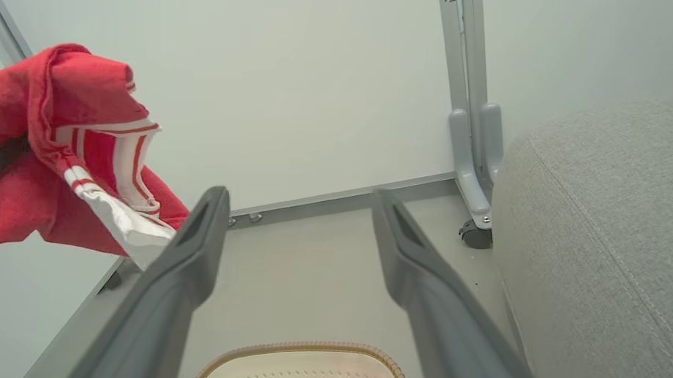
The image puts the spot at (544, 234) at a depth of 39.0 cm.
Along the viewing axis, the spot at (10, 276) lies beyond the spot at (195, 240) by 55.6 cm.
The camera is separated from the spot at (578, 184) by 38.1 cm.
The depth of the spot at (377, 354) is 47.1 cm.
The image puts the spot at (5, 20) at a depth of 69.2 cm.
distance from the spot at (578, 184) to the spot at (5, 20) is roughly 111.0 cm
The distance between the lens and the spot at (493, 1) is 71.2 cm.
